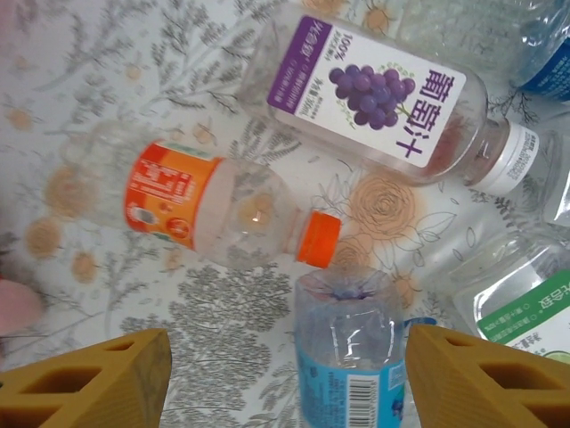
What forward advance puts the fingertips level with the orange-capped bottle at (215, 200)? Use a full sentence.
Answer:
For the fingertips to be even with the orange-capped bottle at (215, 200), the arm must advance 97 millimetres.
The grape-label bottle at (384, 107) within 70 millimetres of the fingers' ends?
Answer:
No.
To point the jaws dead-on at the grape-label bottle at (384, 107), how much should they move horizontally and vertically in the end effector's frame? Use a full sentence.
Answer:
Aligning the claw with the grape-label bottle at (384, 107) in gripper coordinates takes 51 millimetres to the right and 43 millimetres up.
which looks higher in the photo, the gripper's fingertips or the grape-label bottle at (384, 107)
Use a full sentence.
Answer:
In the photo, the grape-label bottle at (384, 107) appears higher than the gripper's fingertips.
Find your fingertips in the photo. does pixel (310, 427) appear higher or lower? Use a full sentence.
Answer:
Pixel (310, 427) is lower in the photo.
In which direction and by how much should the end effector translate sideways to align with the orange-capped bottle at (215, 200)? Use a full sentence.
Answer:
With respect to the gripper tips, the lateral displacement of the orange-capped bottle at (215, 200) is 37 millimetres to the left.
